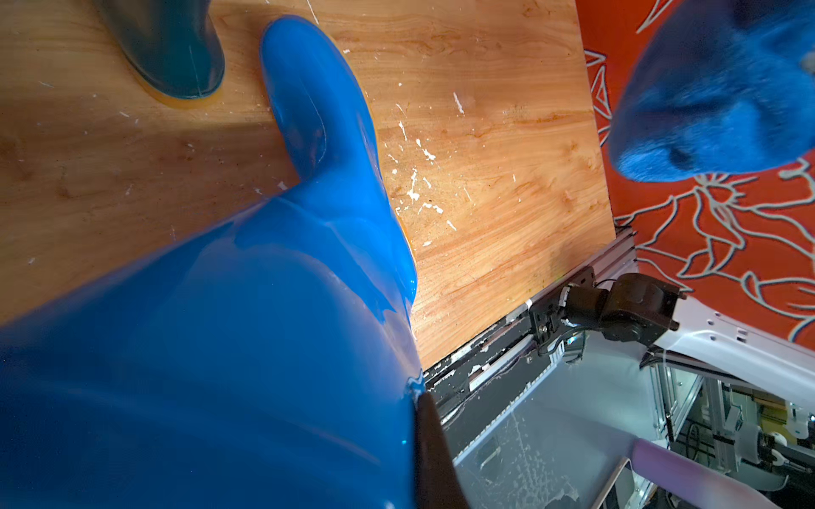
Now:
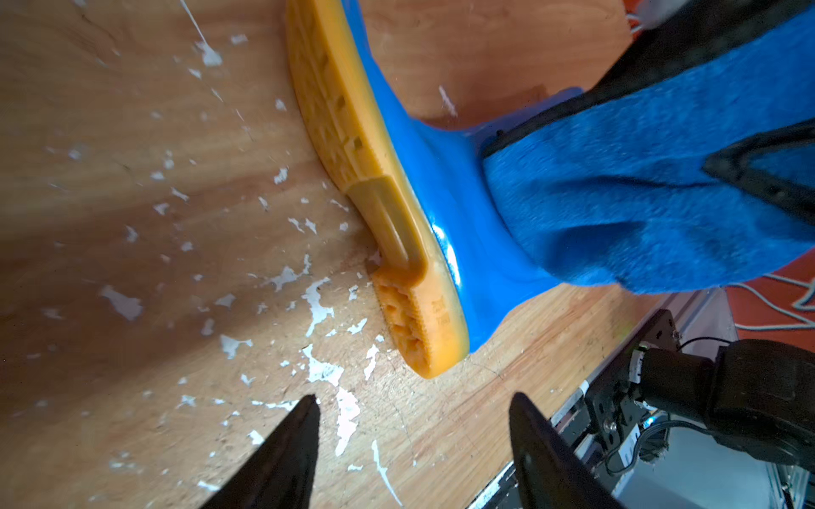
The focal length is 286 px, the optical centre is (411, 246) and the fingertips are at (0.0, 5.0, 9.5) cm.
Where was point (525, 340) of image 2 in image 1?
[494, 263]
